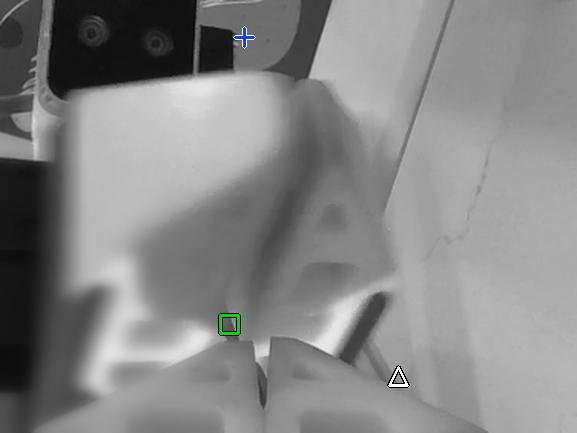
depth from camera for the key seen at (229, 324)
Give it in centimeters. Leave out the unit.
10.2
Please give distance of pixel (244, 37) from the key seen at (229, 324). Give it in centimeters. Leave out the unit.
64.1
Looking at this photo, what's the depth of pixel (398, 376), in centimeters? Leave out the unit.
58.6
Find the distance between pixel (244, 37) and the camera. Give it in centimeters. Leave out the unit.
69.9
